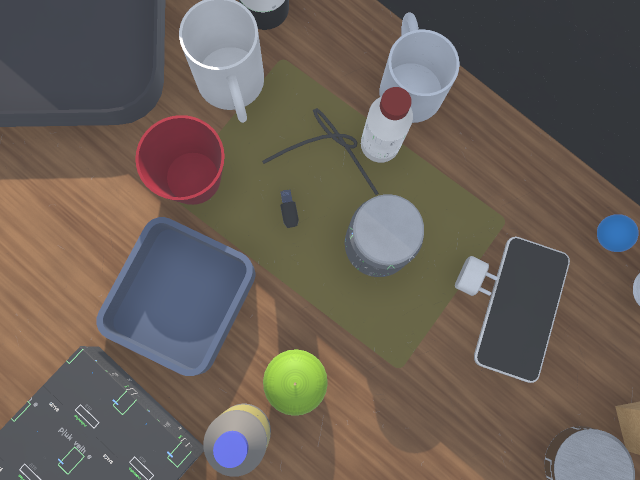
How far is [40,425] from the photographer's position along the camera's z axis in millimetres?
610

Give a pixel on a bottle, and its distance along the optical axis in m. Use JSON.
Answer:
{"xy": [237, 440], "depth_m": 0.548}

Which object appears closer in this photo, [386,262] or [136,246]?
[386,262]

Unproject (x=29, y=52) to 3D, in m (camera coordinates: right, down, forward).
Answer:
(-0.347, -0.224, 0.739)

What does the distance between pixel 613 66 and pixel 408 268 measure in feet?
2.019

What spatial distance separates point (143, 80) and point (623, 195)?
0.586 m

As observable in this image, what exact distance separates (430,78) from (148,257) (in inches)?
15.52

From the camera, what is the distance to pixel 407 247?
0.617 m

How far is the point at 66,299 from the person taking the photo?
692mm

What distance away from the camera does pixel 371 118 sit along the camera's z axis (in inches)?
25.27

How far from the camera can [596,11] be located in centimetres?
97.7

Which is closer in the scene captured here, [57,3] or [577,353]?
[577,353]

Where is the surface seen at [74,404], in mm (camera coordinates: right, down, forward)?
(-244, 163, 615)

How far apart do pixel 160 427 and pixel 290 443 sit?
0.143m

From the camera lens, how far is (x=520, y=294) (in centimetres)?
70.0

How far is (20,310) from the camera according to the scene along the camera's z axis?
0.688 meters

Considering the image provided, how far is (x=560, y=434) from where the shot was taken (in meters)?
0.672
